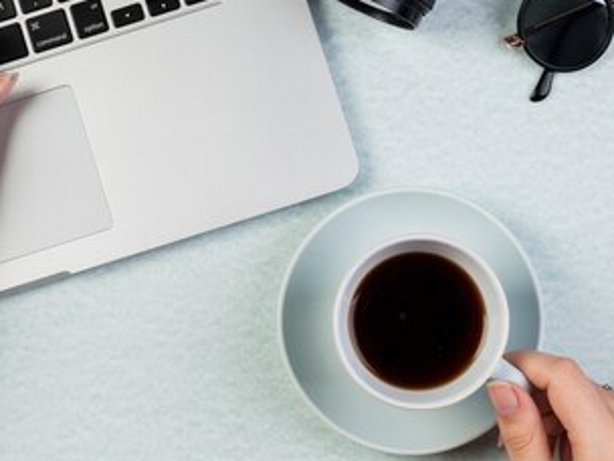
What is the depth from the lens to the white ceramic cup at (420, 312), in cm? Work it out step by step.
Opposite edges: (334, 325), (513, 326)
Real span parallel to the image plane ≈ 10.6 cm
Apparent span = sqrt((513 - 334)^2 + (326 - 325)^2) = 179 px
Focal length ≈ 1180 px
Depth = focal length * real span / apparent span = 1180 * 10.6 / 179 = 69.9 cm
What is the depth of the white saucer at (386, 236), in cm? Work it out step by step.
Opposite edges: (409, 189), (409, 456)
Real span parallel to the image plane ≈ 16.8 cm
Apparent span = 456 - 189 = 267 px
Depth = focal length * real span / apparent span = 1180 * 16.8 / 267 = 74.2 cm
